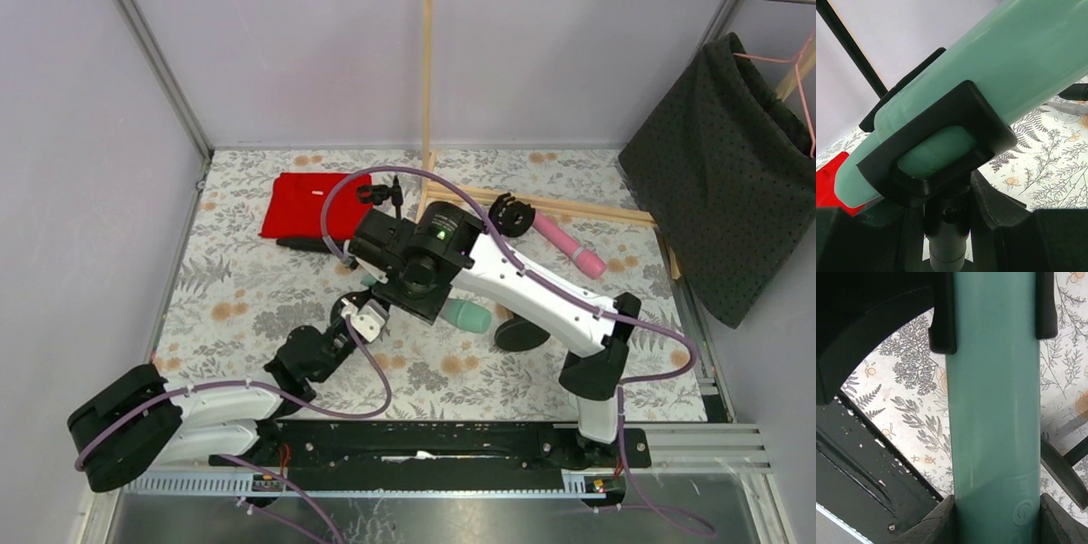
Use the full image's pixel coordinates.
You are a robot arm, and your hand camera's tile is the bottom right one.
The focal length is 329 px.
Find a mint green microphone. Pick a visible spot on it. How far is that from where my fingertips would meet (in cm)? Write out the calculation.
Where the fingertips would meet: pixel (998, 497), depth ~ 14.9 cm
Mint green microphone: pixel (994, 408), depth ~ 10.6 cm
Forward = object depth - fingertip depth = 10.6 - 14.9 = -4.3 cm
Right of the fingertips ~ -0.1 cm
Down from the fingertips ~ -3.4 cm
Distance = sqrt(forward**2 + right**2 + down**2) = sqrt((-4.3)**2 + (-0.1)**2 + (-3.4)**2) = 5.5 cm
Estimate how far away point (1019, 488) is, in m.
0.115
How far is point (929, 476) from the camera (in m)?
0.429
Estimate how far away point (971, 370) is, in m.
0.104
